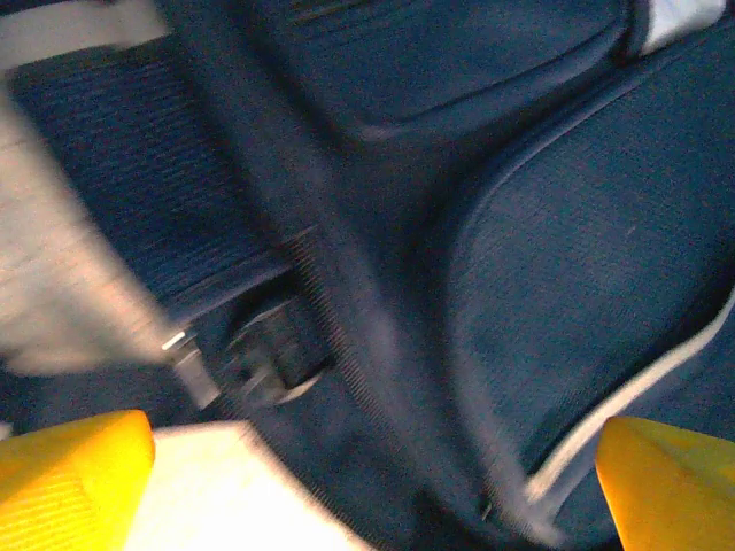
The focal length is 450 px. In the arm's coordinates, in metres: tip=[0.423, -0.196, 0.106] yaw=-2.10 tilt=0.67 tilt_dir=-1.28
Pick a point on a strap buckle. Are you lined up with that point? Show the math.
Strap buckle: at (258, 356)
Going straight down, the gripper lands at: (294, 383)
Error right in the picture ≈ -0.011 m
Error up in the picture ≈ 0.010 m
Picture right, in the arm's axes = (cos(yaw), sin(yaw)) = (cos(-2.10), sin(-2.10)) = (-0.505, -0.863)
Picture up, in the arm's axes = (-sin(yaw), cos(yaw)) = (0.863, -0.505)
Move = error right · picture right + error up · picture up = -0.011 · (-0.505, -0.863) + 0.010 · (0.863, -0.505) = (0.014, 0.004) m
Target = tip + move = (0.423, -0.196) + (0.014, 0.004) = (0.437, -0.192) m
Distance to move = √(0.014² + 0.004²) = 0.015 m
Lined up (within 0.02 m)? 0.015 < 0.02, so yes
